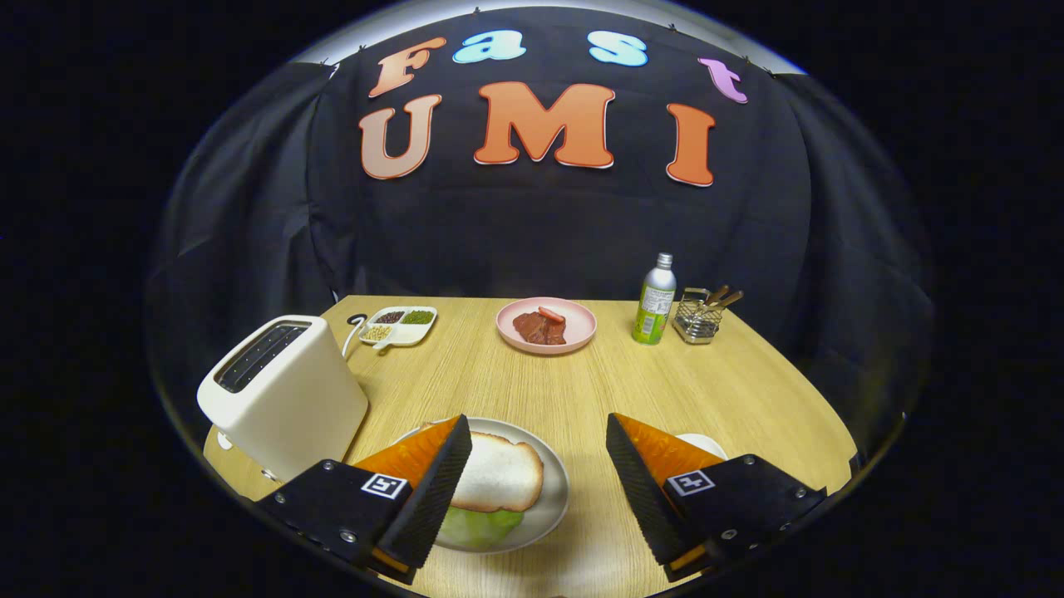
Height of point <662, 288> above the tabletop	14.3cm
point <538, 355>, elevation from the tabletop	0.0cm
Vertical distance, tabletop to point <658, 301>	11.5cm
